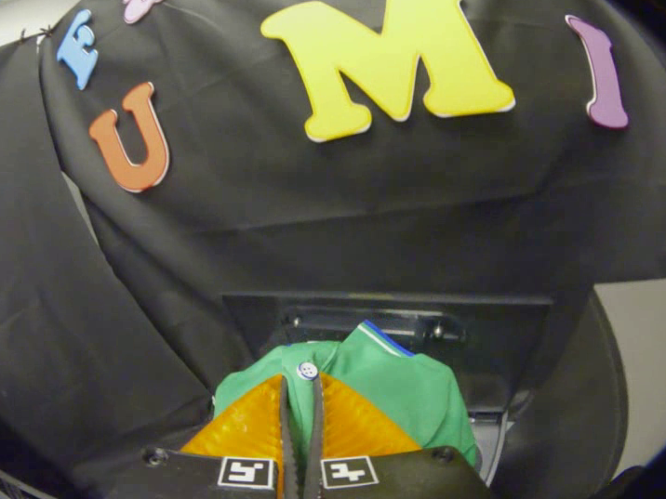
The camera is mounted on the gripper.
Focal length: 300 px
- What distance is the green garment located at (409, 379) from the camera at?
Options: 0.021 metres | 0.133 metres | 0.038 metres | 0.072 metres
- 0.133 metres
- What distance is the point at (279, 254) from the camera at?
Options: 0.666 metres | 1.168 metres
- 0.666 metres
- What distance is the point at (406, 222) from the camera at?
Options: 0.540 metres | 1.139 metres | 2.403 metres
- 0.540 metres
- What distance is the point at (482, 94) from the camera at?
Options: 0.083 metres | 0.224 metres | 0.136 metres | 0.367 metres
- 0.367 metres
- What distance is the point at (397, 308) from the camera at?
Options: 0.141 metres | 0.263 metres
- 0.263 metres
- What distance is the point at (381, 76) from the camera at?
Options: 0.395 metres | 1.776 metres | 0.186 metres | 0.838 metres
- 0.395 metres
